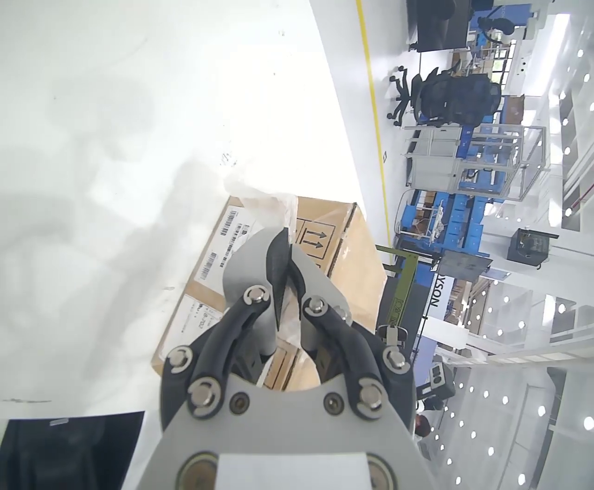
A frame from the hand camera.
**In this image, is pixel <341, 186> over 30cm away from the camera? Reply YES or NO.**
YES

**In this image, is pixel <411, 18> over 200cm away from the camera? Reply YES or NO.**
YES

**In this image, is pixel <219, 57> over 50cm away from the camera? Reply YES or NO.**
NO

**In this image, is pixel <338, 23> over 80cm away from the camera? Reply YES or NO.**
YES

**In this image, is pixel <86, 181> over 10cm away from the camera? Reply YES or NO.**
YES

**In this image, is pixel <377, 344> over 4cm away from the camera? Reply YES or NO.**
YES

